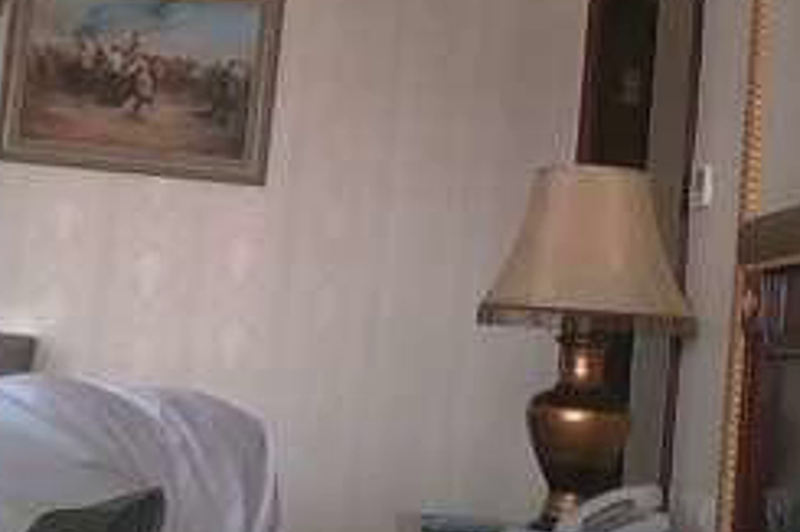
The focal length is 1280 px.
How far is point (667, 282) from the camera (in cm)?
237.0
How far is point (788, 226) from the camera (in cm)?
184.8
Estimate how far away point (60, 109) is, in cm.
361.0
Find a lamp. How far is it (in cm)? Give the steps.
Location: (592, 275)
Opposite edges: (543, 172), (623, 451)
Size in pixels = √((623 − 543)² + (451 − 172)²) = 290 px
Physical size ≈ 54.8 cm
Depth = focal length × physical size / size in pixels = 1280 × 54.8 / 290 = 241.9 cm
